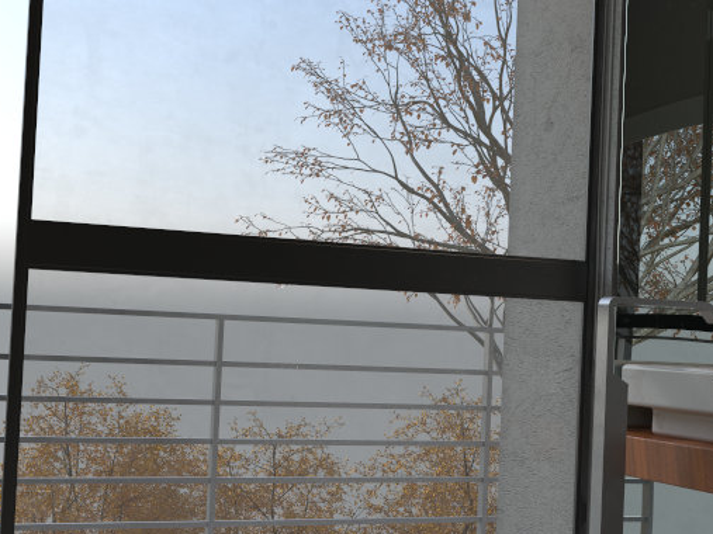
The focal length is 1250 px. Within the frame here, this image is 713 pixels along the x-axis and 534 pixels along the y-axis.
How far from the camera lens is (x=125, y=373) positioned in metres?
4.73

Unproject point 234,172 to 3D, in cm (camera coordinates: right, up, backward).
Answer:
(-48, 37, -489)

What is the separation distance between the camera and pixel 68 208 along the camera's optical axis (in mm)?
4860

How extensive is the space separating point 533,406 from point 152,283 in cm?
254

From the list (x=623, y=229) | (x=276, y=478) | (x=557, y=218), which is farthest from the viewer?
(x=276, y=478)

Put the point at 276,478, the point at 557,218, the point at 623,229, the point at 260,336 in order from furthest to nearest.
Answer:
the point at 276,478, the point at 557,218, the point at 260,336, the point at 623,229

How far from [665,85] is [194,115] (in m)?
2.52

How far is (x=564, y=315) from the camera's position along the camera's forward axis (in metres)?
6.92

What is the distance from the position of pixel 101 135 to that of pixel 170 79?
35 centimetres

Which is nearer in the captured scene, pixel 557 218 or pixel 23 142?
pixel 23 142

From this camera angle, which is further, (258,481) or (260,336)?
(258,481)

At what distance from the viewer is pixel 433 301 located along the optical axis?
479 centimetres

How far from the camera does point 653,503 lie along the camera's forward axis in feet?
8.46

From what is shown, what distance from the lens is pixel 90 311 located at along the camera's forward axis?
8410 millimetres

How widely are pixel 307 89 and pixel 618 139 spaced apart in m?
2.36

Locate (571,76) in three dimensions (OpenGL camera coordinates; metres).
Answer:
(1.24, 1.10, -7.19)

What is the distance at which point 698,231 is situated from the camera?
282cm

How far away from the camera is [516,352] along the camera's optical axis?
706 cm

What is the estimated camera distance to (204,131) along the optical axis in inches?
192

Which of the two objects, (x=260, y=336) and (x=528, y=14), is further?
(x=528, y=14)

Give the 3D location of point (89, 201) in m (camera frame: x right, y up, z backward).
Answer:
(-1.03, 0.25, -4.85)

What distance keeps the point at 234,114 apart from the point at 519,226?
2.88m

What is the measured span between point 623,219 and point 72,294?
8.94ft
